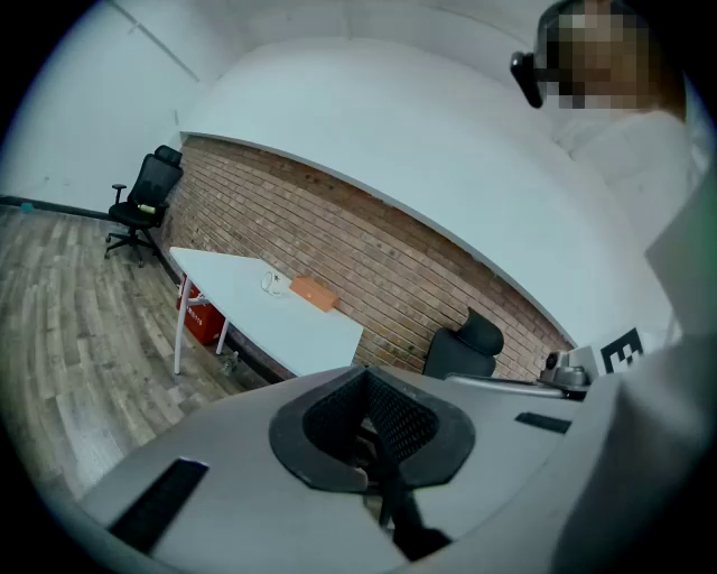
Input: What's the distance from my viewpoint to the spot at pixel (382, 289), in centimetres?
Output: 92.7 centimetres
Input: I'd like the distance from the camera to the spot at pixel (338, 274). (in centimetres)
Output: 94.9 centimetres
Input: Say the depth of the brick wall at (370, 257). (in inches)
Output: 36.6 inches
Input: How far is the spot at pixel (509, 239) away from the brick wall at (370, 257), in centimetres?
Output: 76.2 centimetres
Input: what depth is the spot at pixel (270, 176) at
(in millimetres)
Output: 979 millimetres
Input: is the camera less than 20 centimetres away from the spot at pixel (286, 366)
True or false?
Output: false
